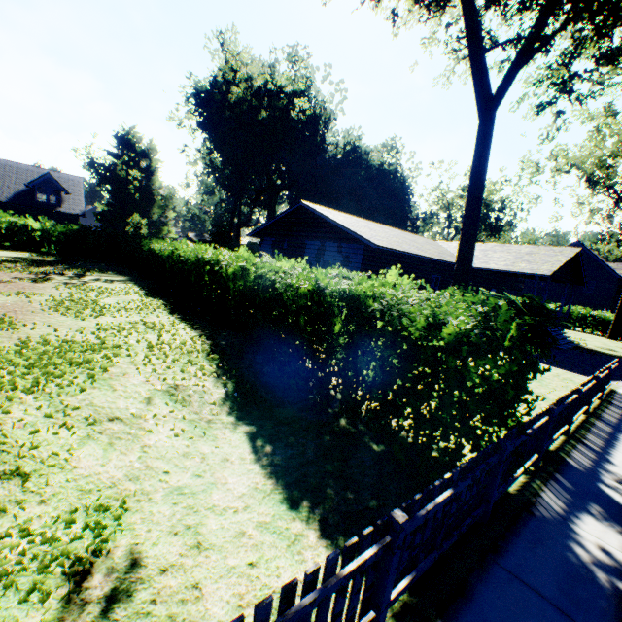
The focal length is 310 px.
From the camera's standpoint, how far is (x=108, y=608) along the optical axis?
9.29 feet

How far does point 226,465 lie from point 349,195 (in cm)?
5231

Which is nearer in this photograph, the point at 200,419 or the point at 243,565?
the point at 243,565

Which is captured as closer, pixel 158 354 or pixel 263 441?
pixel 263 441

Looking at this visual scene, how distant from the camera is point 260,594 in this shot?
3.14m

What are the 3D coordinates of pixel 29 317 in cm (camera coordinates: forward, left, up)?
(796, 720, -16)

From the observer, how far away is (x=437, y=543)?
3.63 metres

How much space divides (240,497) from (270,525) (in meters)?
0.61

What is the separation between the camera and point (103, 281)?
15070 millimetres

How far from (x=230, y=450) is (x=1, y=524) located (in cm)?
275

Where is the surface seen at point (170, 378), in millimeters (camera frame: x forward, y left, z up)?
(6273, 2833, -1363)

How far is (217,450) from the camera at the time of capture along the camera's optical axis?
5137mm

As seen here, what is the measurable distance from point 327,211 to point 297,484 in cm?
1651

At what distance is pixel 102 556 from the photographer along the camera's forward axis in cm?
328

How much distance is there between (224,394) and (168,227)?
269 ft

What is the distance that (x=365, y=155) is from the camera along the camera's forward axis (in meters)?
47.7

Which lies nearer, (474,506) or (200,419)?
(474,506)

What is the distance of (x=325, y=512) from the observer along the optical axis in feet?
14.0

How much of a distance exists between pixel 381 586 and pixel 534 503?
144 inches

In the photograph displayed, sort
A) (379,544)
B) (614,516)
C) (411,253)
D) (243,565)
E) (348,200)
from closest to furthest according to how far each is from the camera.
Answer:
(379,544)
(243,565)
(614,516)
(411,253)
(348,200)

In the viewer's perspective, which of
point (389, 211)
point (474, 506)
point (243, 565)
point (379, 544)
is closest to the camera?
point (379, 544)

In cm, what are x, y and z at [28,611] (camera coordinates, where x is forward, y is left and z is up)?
(271, 246, -262)

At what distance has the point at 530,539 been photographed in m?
4.21
